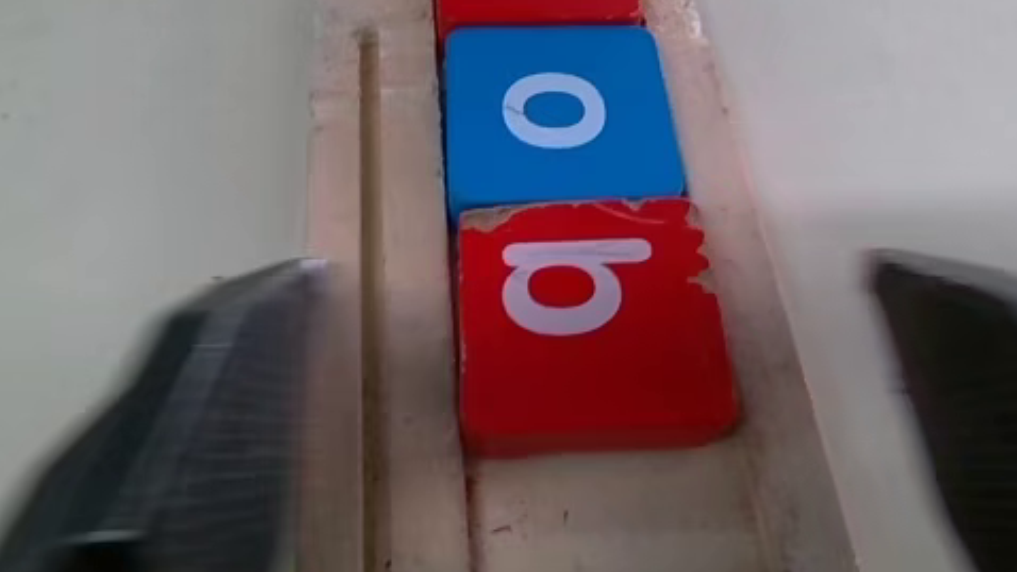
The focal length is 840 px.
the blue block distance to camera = 117mm
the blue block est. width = 31mm
